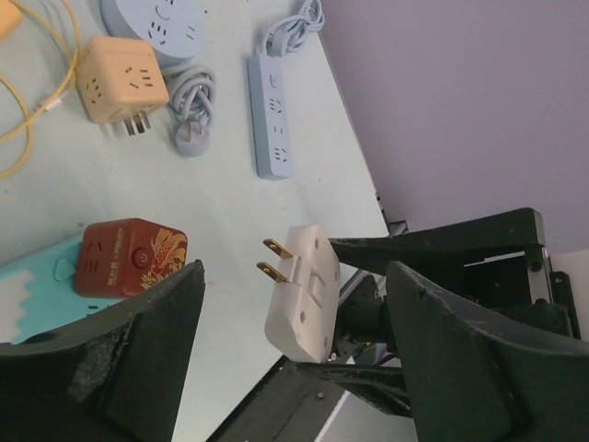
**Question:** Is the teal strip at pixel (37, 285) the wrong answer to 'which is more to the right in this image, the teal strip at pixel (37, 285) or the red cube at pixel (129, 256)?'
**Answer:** Yes.

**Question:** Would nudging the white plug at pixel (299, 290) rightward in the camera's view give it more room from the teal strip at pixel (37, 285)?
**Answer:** Yes.

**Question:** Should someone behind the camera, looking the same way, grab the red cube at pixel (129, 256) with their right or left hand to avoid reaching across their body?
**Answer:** Left.

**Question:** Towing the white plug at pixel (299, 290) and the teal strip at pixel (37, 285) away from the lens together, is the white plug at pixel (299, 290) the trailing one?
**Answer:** Yes.

